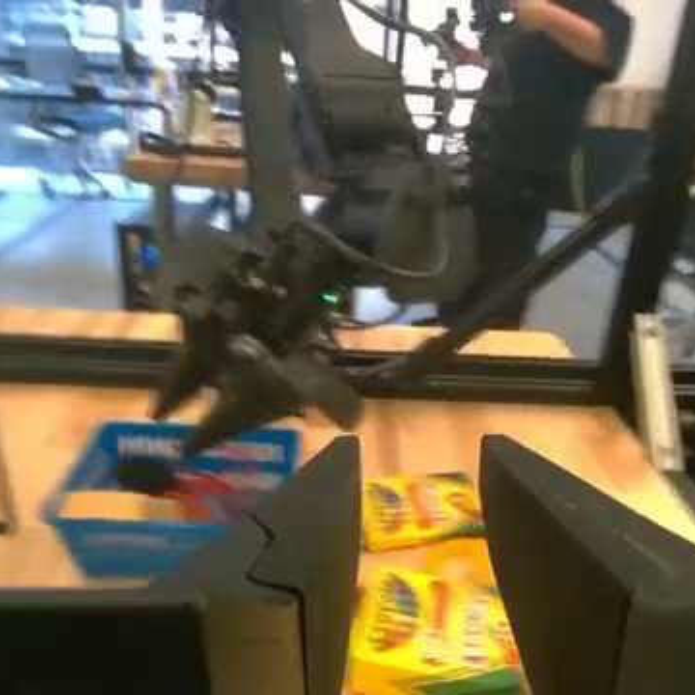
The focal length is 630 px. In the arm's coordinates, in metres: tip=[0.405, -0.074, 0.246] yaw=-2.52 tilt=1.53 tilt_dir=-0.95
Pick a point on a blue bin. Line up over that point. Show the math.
Blue bin: at (118, 549)
Spot straight below the gripper: below the picture
Error right in the picture ≈ -0.152 m
Error up in the picture ≈ 0.214 m
Picture right, in the arm's axes = (cos(yaw), sin(yaw)) = (cos(-2.52), sin(-2.52)) = (-0.813, -0.582)
Picture up, in the arm's axes = (-sin(yaw), cos(yaw)) = (0.582, -0.813)
Move = error right · picture right + error up · picture up = -0.152 · (-0.813, -0.582) + 0.214 · (0.582, -0.813) = (0.248, -0.086) m
Goal = tip + move = (0.405, -0.074) + (0.248, -0.086) = (0.653, -0.160) m
Length of the move = √(0.248² + (-0.086)²) = 0.262 m
Lined up before the move (within 0.02 m)? 0.262 ≥ 0.02, so no
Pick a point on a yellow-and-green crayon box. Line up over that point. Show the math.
Yellow-and-green crayon box: at (417, 508)
Spot straight below the gripper: below the picture
Error right in the picture ≈ 0.041 m
Error up in the picture ≈ 0.301 m
Picture right, in the arm's axes = (cos(yaw), sin(yaw)) = (cos(-2.52), sin(-2.52)) = (-0.813, -0.582)
Picture up, in the arm's axes = (-sin(yaw), cos(yaw)) = (0.582, -0.813)
Move = error right · picture right + error up · picture up = 0.041 · (-0.813, -0.582) + 0.301 · (0.582, -0.813) = (0.142, -0.269) m
Goal = tip + move = (0.405, -0.074) + (0.142, -0.269) = (0.547, -0.343) m
Length of the move = √(0.142² + (-0.269)²) = 0.304 m
Lined up before the move (within 0.02 m)? 0.304 ≥ 0.02, so no
